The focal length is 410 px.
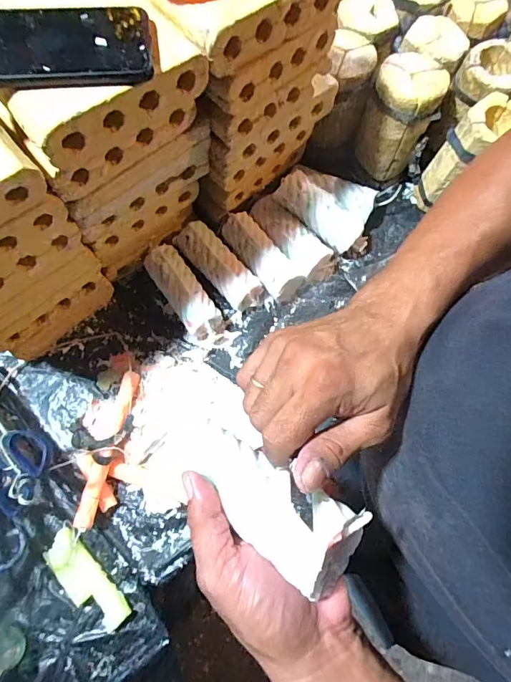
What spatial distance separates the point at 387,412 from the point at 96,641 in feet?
1.513

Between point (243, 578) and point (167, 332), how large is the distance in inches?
16.00

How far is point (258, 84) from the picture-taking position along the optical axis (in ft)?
1.349

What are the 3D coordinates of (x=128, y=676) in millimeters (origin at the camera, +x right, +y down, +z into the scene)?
(-141, 372, 452)

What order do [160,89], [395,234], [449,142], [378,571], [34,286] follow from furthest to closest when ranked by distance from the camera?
1. [395,234]
2. [449,142]
3. [34,286]
4. [378,571]
5. [160,89]

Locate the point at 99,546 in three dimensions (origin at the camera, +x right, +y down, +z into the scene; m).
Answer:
(-0.190, 0.250, 0.494)

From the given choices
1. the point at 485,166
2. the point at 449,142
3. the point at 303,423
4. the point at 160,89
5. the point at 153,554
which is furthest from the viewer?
the point at 449,142

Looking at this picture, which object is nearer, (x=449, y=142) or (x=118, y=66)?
(x=118, y=66)

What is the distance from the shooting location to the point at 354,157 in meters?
0.667

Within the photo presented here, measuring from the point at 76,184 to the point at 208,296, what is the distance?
233 mm

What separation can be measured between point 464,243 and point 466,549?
0.196 meters

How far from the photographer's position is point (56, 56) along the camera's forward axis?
12.31 inches

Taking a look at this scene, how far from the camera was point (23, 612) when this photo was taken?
0.472 metres

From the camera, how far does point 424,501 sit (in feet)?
0.794

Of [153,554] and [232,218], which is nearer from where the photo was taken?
[153,554]

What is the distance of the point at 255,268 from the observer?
1.924 ft

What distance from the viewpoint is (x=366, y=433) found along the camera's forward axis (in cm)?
23.9

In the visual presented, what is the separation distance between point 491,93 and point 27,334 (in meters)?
0.678

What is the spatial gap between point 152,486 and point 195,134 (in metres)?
0.417

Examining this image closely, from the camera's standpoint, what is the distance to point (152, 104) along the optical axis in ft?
1.160

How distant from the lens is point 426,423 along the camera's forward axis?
0.793ft

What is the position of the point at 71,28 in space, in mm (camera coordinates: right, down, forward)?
(-147, -250, 326)

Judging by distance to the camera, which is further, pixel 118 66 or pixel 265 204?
pixel 265 204
